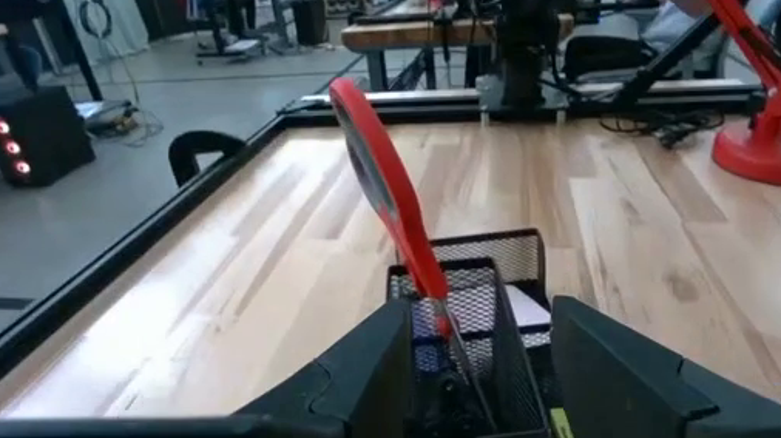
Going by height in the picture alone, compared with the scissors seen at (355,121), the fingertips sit lower.
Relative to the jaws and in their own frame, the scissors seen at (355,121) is 1.7 inches left, 1.2 inches up and 3.9 inches forward.
